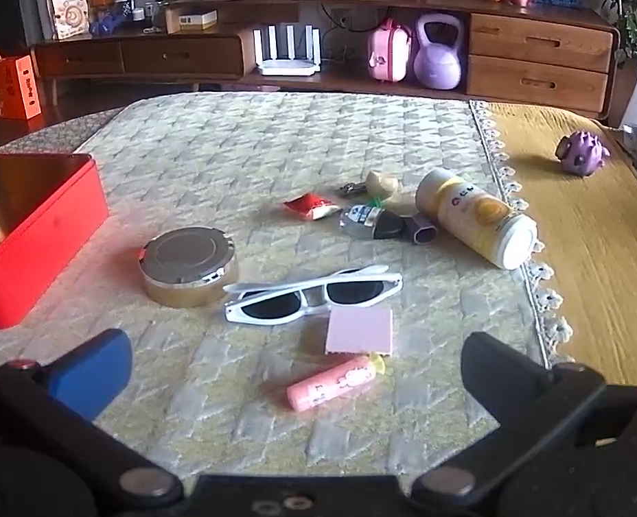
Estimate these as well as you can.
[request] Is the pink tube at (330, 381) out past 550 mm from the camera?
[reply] no
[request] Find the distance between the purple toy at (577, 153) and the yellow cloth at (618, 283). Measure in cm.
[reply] About 18.5 cm.
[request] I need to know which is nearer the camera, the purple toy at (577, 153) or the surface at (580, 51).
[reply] The purple toy at (577, 153) is nearer the lens.
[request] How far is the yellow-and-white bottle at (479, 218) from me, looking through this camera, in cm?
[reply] Close to 38.5 cm.
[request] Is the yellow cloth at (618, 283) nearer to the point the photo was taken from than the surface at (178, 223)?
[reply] yes
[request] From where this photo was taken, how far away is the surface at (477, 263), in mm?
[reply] Estimated at 401 mm.
